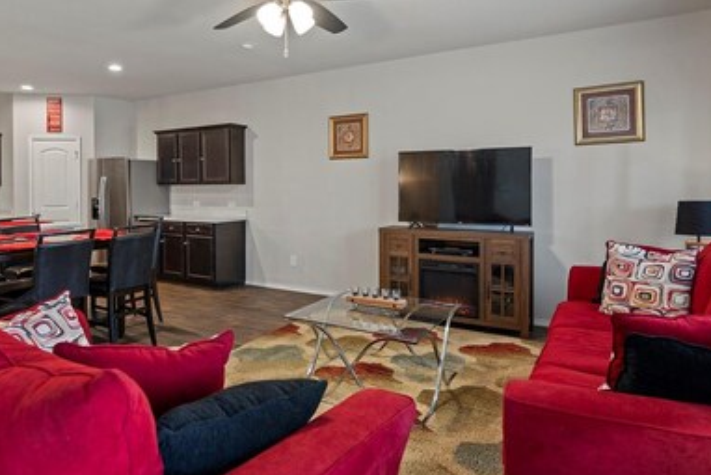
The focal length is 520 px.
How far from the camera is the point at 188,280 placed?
649 centimetres

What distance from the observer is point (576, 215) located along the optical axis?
486 cm

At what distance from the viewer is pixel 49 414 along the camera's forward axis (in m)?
0.80

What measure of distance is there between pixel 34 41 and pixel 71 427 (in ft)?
15.4

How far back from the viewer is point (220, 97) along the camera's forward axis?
663 cm

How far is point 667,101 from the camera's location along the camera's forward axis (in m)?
4.46

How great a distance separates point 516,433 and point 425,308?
1.75 metres

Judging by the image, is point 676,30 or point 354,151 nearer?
point 676,30

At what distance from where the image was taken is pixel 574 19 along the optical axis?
430 cm

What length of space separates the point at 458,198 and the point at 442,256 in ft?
1.88

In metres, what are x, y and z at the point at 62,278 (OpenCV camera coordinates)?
(-2.03, 0.28, 3.43)

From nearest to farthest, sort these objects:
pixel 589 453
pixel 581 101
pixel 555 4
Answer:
pixel 589 453
pixel 555 4
pixel 581 101

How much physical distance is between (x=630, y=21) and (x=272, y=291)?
14.5 ft

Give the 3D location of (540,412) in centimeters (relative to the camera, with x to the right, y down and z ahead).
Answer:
(51, 48, 161)

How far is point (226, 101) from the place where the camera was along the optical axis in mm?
6585

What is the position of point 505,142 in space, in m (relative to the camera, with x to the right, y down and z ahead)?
(1.36, -0.91, 5.04)

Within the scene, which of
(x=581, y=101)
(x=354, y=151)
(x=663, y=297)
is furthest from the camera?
(x=354, y=151)

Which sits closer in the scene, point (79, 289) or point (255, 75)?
point (79, 289)

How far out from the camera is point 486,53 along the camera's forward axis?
16.5 ft

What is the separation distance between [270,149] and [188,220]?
148 centimetres

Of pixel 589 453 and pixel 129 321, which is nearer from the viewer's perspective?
pixel 589 453

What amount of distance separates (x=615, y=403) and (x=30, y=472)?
56.5 inches

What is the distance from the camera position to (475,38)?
474 cm
